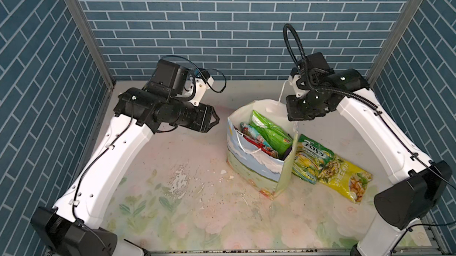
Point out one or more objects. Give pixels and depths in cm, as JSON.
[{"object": "yellow-green snack packet", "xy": [338, 173], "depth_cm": 91.3}]
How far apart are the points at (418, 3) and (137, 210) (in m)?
1.188
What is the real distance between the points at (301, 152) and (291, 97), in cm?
32.2
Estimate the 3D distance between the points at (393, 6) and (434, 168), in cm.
75.4
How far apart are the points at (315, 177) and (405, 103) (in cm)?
46.4
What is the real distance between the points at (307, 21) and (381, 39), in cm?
33.4
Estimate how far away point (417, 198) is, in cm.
44.6
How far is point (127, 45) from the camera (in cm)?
112.3
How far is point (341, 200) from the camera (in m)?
0.896
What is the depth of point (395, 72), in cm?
110.1
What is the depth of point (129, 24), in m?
1.049
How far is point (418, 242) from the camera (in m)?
0.818
